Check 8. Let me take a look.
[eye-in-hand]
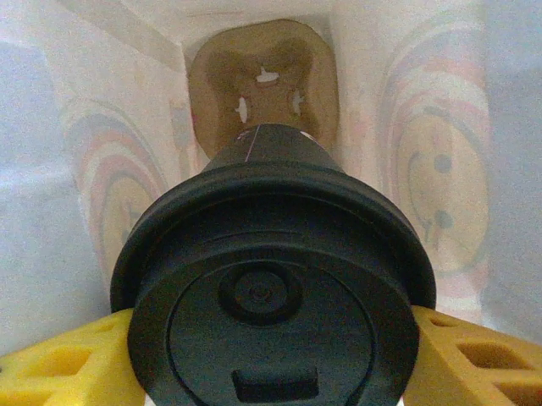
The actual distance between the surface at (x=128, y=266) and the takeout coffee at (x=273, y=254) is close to 1.5 inches.
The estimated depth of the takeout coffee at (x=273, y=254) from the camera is 2.5 inches.
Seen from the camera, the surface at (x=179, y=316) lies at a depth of 2.9 inches.
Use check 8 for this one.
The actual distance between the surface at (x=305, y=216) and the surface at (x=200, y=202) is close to 0.9 inches.
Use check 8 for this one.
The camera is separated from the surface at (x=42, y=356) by 2.7 inches.
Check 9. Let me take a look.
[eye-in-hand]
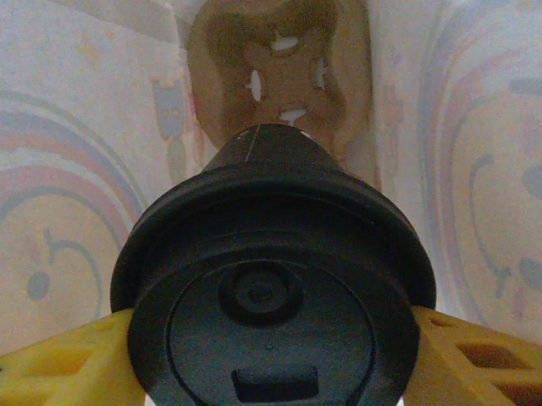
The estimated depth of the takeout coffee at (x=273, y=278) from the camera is 2.8 inches.
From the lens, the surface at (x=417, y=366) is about 3.1 inches away.
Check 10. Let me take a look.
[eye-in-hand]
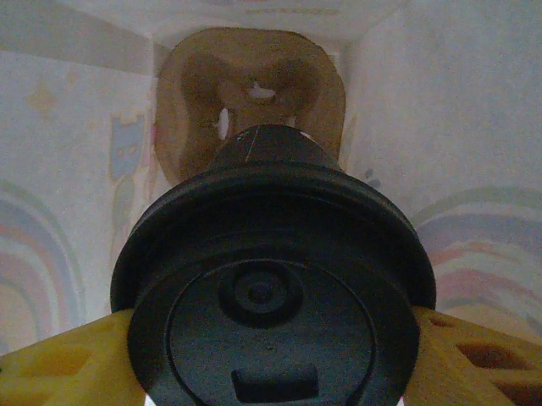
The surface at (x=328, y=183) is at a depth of 2.8 inches.
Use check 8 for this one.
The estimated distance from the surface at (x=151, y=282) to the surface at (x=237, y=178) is 1.1 inches.
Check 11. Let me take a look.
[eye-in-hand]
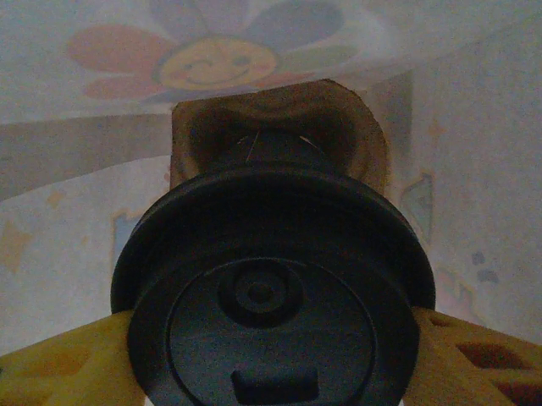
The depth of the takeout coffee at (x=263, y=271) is 2.7 inches.
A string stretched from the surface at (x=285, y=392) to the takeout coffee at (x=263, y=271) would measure 1.4 inches.
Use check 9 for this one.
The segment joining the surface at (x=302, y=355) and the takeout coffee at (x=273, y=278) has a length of 0.9 inches.
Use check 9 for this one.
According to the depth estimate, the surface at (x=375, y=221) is 3.0 inches from the camera.
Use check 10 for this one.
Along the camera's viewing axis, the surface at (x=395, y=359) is 3.0 inches out.
